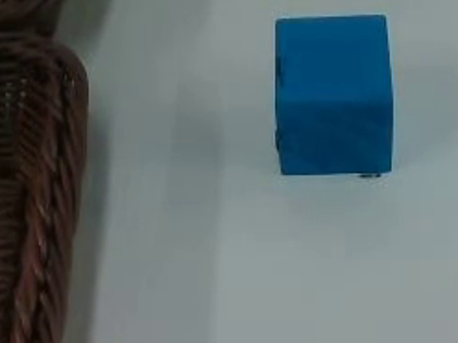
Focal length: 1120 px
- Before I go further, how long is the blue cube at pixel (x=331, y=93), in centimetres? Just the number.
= 6.7
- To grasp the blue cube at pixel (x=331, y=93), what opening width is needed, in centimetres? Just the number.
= 4.7
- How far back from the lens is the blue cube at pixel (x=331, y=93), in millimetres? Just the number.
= 453
